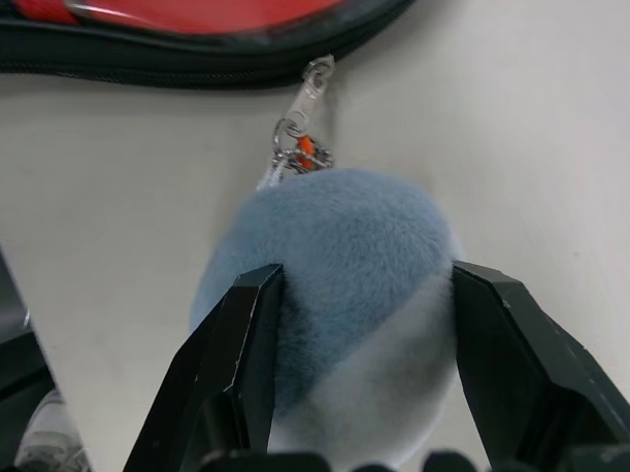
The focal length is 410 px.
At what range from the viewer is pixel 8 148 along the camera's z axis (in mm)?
120

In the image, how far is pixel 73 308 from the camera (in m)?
0.123

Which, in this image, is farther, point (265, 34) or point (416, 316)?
point (265, 34)

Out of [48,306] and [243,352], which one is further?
[48,306]

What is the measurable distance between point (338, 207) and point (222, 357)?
0.146ft

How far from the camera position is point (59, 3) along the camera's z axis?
0.113 metres

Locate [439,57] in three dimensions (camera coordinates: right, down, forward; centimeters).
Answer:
(4.7, -6.7, 15.2)

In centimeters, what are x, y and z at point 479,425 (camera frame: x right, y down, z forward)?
(3.3, 3.7, 8.0)

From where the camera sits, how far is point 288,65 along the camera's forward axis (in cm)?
13.2

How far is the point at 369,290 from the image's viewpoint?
0.089m

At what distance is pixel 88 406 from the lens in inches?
4.83

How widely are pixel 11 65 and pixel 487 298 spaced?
0.477 feet

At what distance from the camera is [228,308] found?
0.246ft

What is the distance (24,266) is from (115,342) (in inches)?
1.39

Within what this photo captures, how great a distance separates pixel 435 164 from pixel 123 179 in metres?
0.107

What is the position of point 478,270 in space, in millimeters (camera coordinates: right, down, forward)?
(36, 7, 89)

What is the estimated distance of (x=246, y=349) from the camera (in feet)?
0.222

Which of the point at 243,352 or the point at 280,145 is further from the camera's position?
the point at 280,145

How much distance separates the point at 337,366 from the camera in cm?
8.8

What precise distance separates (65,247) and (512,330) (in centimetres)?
12.3

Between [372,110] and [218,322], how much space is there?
101mm
